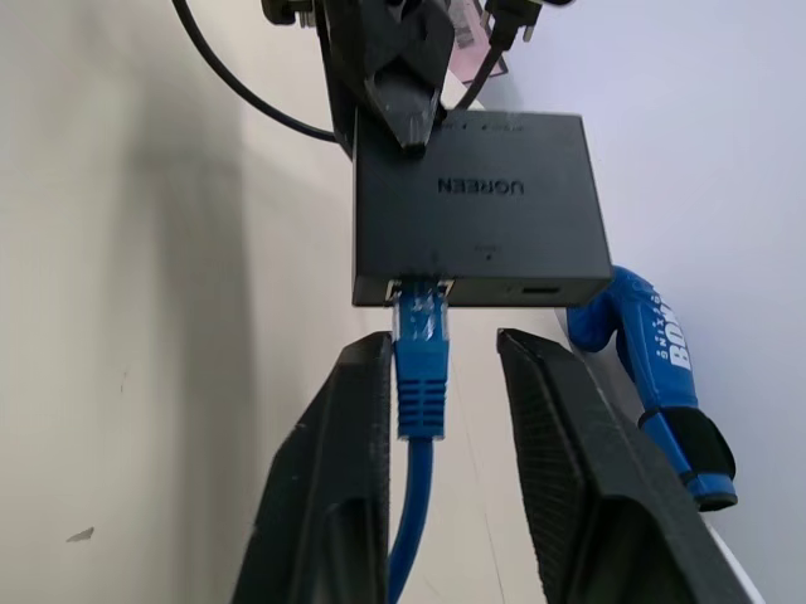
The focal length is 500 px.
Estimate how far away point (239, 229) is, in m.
0.249
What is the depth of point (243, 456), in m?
0.193
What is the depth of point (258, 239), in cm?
25.7
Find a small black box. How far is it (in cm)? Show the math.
Position in the image: (494, 214)
Opposite edges: (355, 208), (598, 208)
Size in pixels = 598 - 355 = 243 px
Actual size ~ 5.7 cm
Distance = focal length * actual size / size in pixels = 500 * 5.7 / 243 = 11.7 cm
